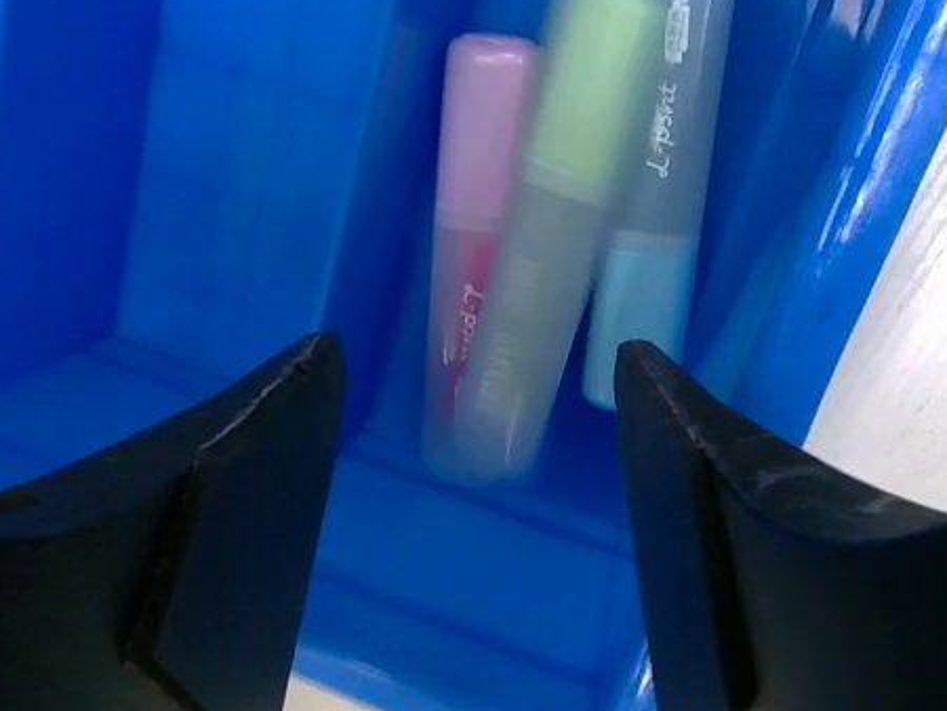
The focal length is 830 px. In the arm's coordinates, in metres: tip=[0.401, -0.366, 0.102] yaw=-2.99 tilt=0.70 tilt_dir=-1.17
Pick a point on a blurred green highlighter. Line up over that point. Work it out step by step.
Blurred green highlighter: pixel (554, 173)
Spot straight below the gripper: (523, 300)
Error right in the picture ≈ 0.008 m
Error up in the picture ≈ 0.030 m
Picture right, in the arm's axes = (cos(yaw), sin(yaw)) = (cos(-2.99), sin(-2.99)) = (-0.989, -0.151)
Picture up, in the arm's axes = (-sin(yaw), cos(yaw)) = (0.151, -0.989)
Move = error right · picture right + error up · picture up = 0.008 · (-0.989, -0.151) + 0.030 · (0.151, -0.989) = (-0.003, -0.031) m
New position = tip + move = (0.401, -0.366) + (-0.003, -0.031) = (0.398, -0.397) m
Distance to move = √((-0.003)² + (-0.031)²) = 0.031 m
Lined up before the move (within 0.02 m)? 0.031 ≥ 0.02, so no
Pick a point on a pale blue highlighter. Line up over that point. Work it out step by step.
Pale blue highlighter: pixel (670, 110)
Spot straight below the gripper: (523, 300)
Error right in the picture ≈ 0.031 m
Error up in the picture ≈ 0.044 m
Picture right, in the arm's axes = (cos(yaw), sin(yaw)) = (cos(-2.99), sin(-2.99)) = (-0.989, -0.151)
Picture up, in the arm's axes = (-sin(yaw), cos(yaw)) = (0.151, -0.989)
Move = error right · picture right + error up · picture up = 0.031 · (-0.989, -0.151) + 0.044 · (0.151, -0.989) = (-0.024, -0.048) m
New position = tip + move = (0.401, -0.366) + (-0.024, -0.048) = (0.377, -0.414) m
Distance to move = √((-0.024)² + (-0.048)²) = 0.054 m
Lined up before the move (within 0.02 m)? 0.054 ≥ 0.02, so no
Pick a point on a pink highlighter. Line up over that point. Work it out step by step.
Pink highlighter: pixel (476, 173)
Spot straight below the gripper: (523, 300)
Error right in the picture ≈ -0.013 m
Error up in the picture ≈ 0.028 m
Picture right, in the arm's axes = (cos(yaw), sin(yaw)) = (cos(-2.99), sin(-2.99)) = (-0.989, -0.151)
Picture up, in the arm's axes = (-sin(yaw), cos(yaw)) = (0.151, -0.989)
Move = error right · picture right + error up · picture up = -0.013 · (-0.989, -0.151) + 0.028 · (0.151, -0.989) = (0.017, -0.026) m
New position = tip + move = (0.401, -0.366) + (0.017, -0.026) = (0.418, -0.392) m
Distance to move = √(0.017² + (-0.026)²) = 0.031 m
Lined up before the move (within 0.02 m)? 0.031 ≥ 0.02, so no
